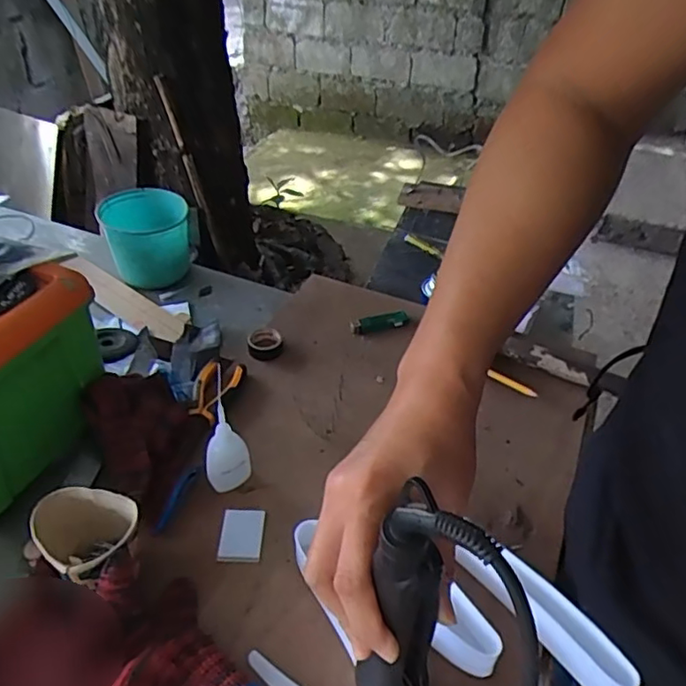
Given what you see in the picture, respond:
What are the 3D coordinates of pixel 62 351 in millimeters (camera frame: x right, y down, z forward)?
(-273, 8, 578)

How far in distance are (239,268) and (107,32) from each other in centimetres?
70.7

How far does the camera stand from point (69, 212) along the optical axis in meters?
1.795

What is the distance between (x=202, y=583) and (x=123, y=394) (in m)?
0.220

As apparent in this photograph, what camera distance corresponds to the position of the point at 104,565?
444 millimetres

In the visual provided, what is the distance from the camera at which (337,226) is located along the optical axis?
8.022 ft

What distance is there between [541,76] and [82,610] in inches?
20.22

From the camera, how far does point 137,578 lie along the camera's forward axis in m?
0.510

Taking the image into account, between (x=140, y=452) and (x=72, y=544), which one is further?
(x=140, y=452)

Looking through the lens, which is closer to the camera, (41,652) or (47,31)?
(41,652)

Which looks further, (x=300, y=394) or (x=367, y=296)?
(x=367, y=296)

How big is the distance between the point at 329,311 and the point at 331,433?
0.714ft

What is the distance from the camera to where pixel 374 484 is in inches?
12.59

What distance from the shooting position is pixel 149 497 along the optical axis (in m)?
0.579

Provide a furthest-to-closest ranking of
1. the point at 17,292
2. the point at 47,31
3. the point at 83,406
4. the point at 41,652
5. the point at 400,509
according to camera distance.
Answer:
the point at 47,31 → the point at 83,406 → the point at 17,292 → the point at 41,652 → the point at 400,509

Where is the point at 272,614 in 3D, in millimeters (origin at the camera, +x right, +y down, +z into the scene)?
(-60, 233, 510)

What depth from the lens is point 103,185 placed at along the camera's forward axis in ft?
5.283

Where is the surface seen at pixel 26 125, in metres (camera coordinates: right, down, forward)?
(-0.830, -0.570, 1.560)

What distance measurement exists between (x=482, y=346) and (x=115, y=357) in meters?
0.536

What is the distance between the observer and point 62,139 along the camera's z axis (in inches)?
63.02

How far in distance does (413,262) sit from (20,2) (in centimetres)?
148.7

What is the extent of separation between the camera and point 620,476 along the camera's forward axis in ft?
1.431

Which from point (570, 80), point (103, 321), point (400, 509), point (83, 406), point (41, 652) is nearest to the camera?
point (400, 509)
